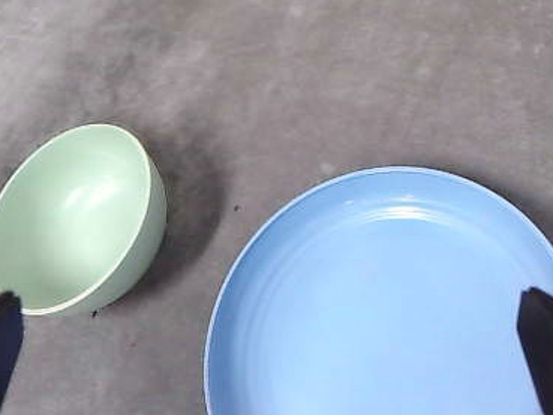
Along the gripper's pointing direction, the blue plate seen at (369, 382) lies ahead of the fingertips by 0.183 m.
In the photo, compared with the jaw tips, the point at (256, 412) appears lower.
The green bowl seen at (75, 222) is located 0.417 m from the end effector's fingertips.
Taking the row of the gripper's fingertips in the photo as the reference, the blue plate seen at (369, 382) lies below it.
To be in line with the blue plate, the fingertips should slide 0.052 m right.
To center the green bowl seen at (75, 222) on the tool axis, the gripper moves 0.147 m left and 0.165 m down.
